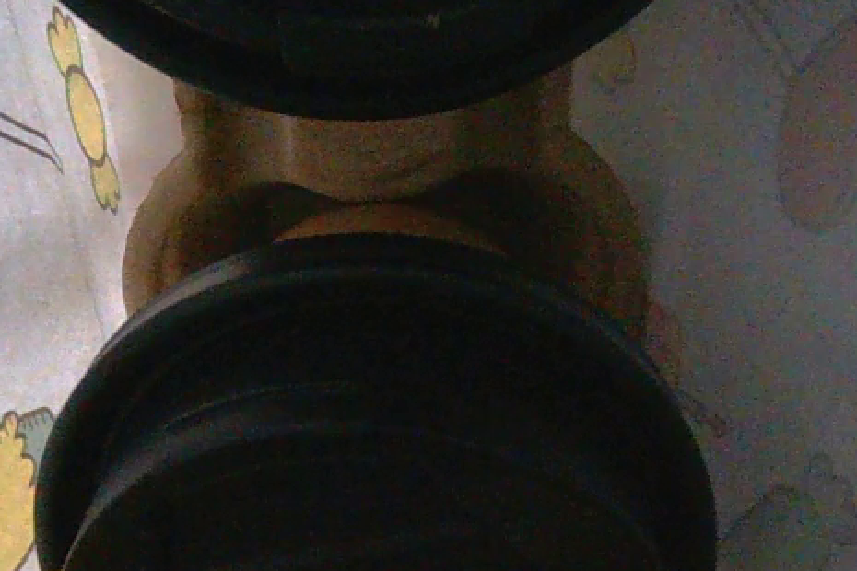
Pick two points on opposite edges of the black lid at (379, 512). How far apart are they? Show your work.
Actual size: about 8.3 cm
Edges: (37, 512), (712, 512)
Apparent size = 712 - 37 = 675 px
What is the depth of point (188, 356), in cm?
8.1
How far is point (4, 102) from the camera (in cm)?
12.5
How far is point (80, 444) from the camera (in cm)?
8.6
